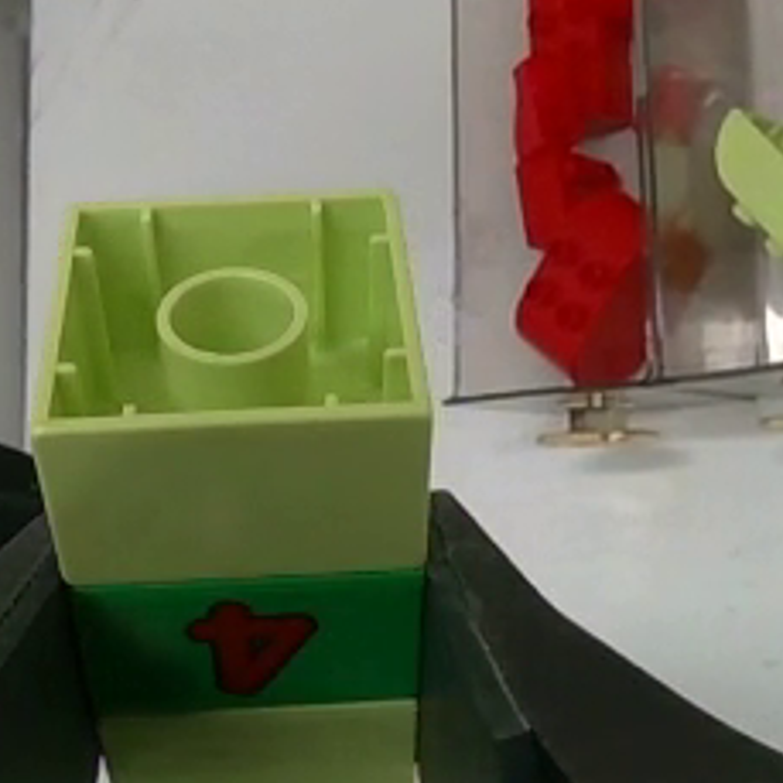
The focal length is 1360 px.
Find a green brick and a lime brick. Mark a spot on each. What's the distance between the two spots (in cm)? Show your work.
Green brick: at (230, 422), depth ≈ 10.8 cm
Lime brick: at (223, 764), depth ≈ 13.5 cm
Offset in the image plane ≈ 3.6 cm
Depth offset = 13.5 − 10.8 = 2.7 cm
Straight-line distance = √(offset in the image plane² + depth offset²) = √(3.6² + 2.7²) = 4.5 cm
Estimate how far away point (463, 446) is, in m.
0.529
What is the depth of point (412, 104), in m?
0.569
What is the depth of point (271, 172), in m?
0.636
